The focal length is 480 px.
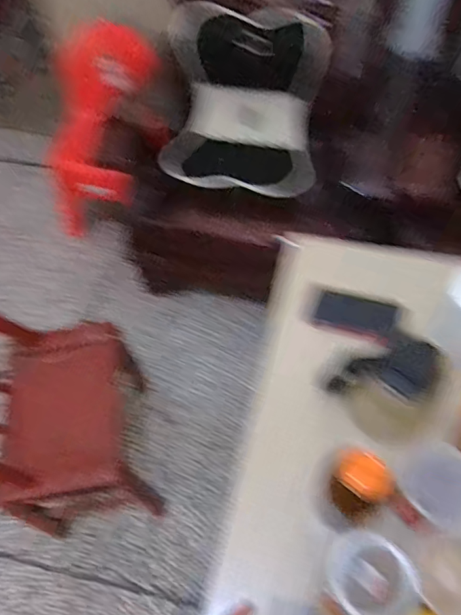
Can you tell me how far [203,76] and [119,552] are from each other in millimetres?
1371

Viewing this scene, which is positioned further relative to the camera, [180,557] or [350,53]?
[350,53]

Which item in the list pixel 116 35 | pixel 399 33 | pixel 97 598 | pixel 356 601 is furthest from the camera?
pixel 116 35

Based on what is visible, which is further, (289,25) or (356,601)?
(289,25)

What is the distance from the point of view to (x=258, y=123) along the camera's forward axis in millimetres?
1576

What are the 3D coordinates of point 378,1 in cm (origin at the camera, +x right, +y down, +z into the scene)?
(40.2, -82.6, 134.0)

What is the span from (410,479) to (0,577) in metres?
1.08

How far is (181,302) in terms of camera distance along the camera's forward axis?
1.51 m

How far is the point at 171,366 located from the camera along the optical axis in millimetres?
1466

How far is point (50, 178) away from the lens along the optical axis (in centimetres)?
176.1

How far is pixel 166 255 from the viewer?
1.53 m

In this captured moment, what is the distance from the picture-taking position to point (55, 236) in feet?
5.77

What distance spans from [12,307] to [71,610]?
98.8cm

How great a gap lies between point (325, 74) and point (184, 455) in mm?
1189

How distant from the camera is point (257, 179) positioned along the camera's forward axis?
1.44 metres

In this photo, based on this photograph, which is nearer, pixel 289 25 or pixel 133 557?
pixel 133 557

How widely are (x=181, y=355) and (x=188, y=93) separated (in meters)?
0.81

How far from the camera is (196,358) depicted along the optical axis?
145.6 centimetres

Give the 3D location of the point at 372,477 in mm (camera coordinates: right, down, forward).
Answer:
(145, 174, 485)

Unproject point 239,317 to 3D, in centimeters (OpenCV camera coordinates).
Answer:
(2.6, 3.0, 144.4)

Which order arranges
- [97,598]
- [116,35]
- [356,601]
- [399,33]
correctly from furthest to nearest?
[116,35] > [399,33] > [97,598] > [356,601]

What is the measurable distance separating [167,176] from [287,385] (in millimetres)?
969

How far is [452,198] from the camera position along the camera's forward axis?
1370 mm
